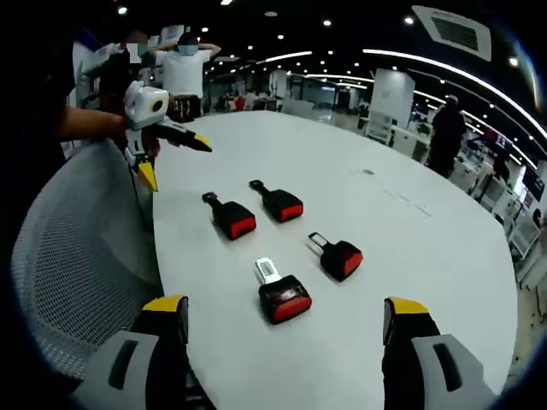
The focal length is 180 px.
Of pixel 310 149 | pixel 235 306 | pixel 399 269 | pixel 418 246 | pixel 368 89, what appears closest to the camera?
pixel 235 306

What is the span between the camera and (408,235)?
0.316m

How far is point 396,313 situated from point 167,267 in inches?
10.92

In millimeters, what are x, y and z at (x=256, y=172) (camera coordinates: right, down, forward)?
(-58, -103, 481)

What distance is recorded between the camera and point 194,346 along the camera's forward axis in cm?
14.4

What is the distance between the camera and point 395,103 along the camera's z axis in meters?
3.379

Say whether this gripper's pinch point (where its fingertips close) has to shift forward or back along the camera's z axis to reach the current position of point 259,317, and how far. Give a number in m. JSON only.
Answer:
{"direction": "forward", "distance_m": 0.061}

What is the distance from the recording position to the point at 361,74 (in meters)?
3.804

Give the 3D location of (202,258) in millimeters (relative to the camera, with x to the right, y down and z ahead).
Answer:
(-114, 71, 247)

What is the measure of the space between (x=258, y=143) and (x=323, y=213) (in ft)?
1.598

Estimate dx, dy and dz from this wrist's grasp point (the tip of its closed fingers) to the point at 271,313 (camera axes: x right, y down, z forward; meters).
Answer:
(-0.012, 0.051, 0.049)

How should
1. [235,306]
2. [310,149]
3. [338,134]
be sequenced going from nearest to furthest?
[235,306]
[310,149]
[338,134]

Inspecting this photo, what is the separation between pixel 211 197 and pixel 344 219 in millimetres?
278

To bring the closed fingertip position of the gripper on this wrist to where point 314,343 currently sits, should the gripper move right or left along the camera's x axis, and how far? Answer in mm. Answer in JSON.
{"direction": "right", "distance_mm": 37}

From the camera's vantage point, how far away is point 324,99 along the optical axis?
4.869m

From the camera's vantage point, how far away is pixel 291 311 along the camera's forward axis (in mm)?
178

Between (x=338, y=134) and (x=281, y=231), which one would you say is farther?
(x=338, y=134)

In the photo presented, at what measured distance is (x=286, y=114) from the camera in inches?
62.36

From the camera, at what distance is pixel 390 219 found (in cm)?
35.7

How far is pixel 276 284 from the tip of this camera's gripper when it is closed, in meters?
0.077

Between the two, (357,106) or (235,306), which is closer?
(235,306)

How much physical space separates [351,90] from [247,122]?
506.6cm

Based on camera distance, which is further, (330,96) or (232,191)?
(330,96)

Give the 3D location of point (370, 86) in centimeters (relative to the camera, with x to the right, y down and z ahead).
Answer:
(267.2, -360.8, 383.7)

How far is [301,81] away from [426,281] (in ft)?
20.606

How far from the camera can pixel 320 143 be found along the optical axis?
2.602 feet

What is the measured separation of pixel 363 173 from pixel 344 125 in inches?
197.06
